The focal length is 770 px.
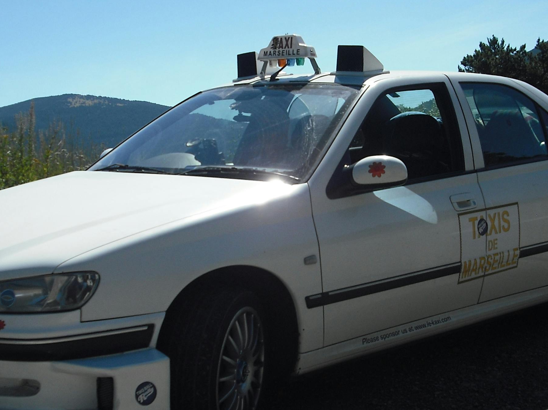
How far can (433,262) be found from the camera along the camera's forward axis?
12.5 ft

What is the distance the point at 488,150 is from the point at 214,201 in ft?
6.03

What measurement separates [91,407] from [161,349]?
0.32 meters

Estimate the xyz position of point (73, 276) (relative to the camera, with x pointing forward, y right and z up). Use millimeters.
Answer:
(2718, -706, -251)

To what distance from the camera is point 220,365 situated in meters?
3.07

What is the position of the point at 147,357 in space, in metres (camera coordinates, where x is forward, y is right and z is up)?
(2.81, -0.46, -0.55)

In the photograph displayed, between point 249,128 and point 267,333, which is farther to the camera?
point 249,128

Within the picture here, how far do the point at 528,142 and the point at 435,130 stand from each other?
2.53 feet

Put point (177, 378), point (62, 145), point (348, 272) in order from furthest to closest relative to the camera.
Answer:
1. point (62, 145)
2. point (348, 272)
3. point (177, 378)

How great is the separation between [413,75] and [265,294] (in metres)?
1.67

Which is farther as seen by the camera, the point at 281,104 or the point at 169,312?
the point at 281,104

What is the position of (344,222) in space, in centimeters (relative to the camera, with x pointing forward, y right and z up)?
(345, 32, -8)

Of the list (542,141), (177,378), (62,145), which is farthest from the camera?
(62,145)

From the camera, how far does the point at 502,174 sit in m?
4.29

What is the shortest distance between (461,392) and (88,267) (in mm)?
2090

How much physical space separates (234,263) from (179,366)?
0.44 m

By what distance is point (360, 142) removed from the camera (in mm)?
3840

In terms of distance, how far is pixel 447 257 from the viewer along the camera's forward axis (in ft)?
12.8

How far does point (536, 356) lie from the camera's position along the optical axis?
173 inches

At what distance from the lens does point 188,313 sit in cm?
294

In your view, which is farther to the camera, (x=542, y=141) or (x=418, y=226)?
(x=542, y=141)

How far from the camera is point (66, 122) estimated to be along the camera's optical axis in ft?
32.2

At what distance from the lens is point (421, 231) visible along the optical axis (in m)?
3.75
